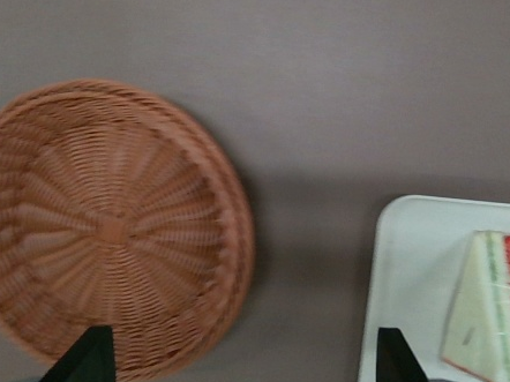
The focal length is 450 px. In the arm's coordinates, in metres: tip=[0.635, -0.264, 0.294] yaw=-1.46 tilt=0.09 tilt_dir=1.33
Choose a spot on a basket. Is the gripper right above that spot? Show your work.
Basket: pixel (100, 208)
Going straight down, the gripper lands at: (293, 203)
Error right in the image ≈ -0.194 m
Error up in the image ≈ -0.002 m
Image right, in the arm's axes = (cos(yaw), sin(yaw)) = (cos(-1.46), sin(-1.46)) = (0.111, -0.994)
Image up, in the arm's axes = (-sin(yaw), cos(yaw)) = (0.994, 0.111)
Move = error right × image right + error up × image up = -0.194 × (0.111, -0.994) + (-0.002) × (0.994, 0.111) = (-0.024, 0.193) m
Goal = tip + move = (0.635, -0.264) + (-0.024, 0.193) = (0.611, -0.071) m
Distance to move = √((-0.024)² + 0.193²) = 0.194 m
Lined up (within 0.02 m)? 0.194 ≥ 0.02, so no
